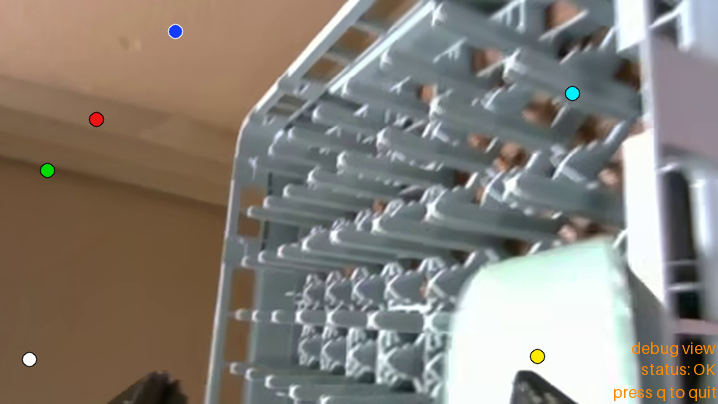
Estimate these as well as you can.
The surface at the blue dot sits 486 millimetres from the camera.
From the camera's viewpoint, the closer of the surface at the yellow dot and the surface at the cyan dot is the surface at the yellow dot.
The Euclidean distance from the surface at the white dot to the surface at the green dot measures 243 millimetres.
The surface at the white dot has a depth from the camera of 612 millimetres.
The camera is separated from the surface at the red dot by 688 millimetres.
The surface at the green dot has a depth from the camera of 678 millimetres.
